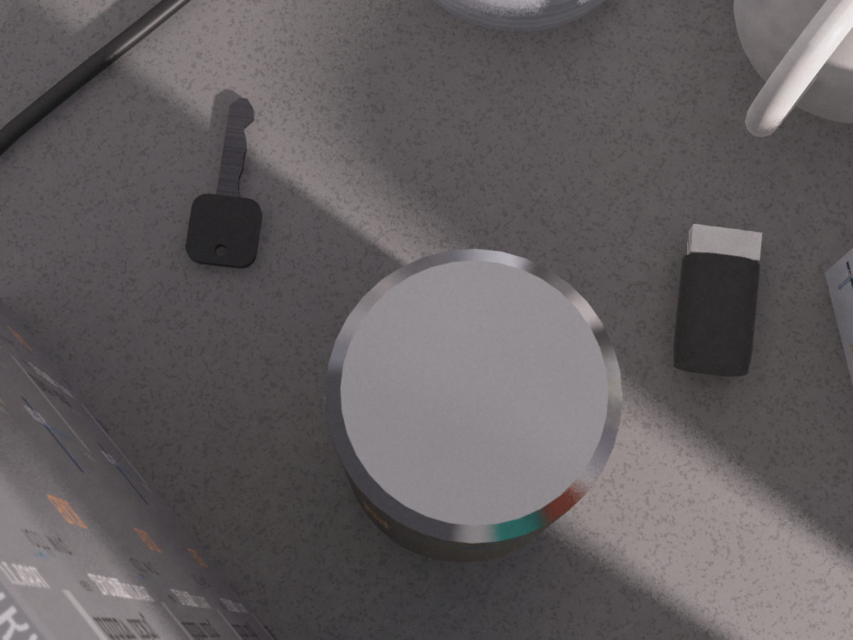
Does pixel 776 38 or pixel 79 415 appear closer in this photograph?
pixel 79 415

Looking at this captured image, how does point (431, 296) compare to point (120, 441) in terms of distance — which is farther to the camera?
point (120, 441)

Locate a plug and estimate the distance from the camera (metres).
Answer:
[717, 301], 0.473 metres

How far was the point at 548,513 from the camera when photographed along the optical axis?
0.37m

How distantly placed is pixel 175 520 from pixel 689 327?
0.17 m

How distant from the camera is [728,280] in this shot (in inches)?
18.66

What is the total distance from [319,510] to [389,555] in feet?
0.09

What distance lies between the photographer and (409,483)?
369mm

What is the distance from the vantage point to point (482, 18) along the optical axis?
50.5 cm

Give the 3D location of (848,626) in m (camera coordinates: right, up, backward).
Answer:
(0.131, -0.095, -0.471)

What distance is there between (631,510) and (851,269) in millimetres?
101

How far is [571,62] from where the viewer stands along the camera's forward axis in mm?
508

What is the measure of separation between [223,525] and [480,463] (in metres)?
0.13

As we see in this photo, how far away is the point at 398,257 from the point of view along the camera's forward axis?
494 millimetres

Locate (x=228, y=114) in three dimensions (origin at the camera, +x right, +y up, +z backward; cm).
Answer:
(-6.5, 6.8, -50.0)

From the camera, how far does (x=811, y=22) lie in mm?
414

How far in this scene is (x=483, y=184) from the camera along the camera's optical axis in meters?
0.50

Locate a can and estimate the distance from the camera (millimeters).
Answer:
(472,402), 373 millimeters

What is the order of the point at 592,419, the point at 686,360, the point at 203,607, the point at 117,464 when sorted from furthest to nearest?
the point at 686,360 → the point at 117,464 → the point at 592,419 → the point at 203,607
